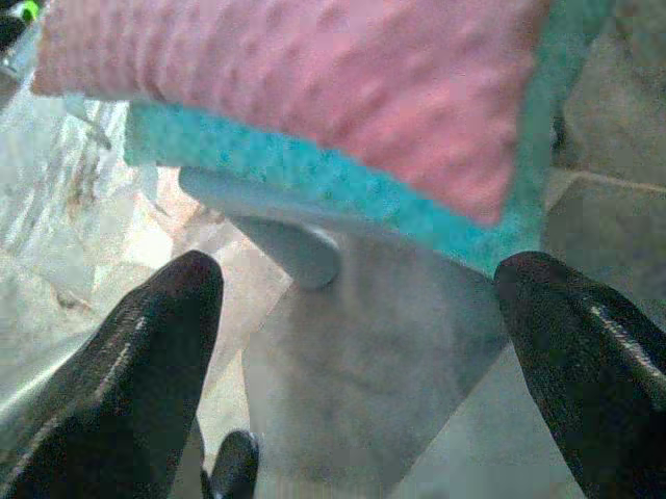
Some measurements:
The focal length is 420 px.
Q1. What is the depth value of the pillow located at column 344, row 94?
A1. about 0.166 metres

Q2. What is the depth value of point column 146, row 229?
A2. about 0.959 metres

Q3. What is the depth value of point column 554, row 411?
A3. about 0.079 metres

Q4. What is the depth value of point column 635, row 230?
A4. about 0.514 metres

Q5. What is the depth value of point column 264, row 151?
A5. about 0.278 metres

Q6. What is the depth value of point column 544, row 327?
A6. about 0.081 metres

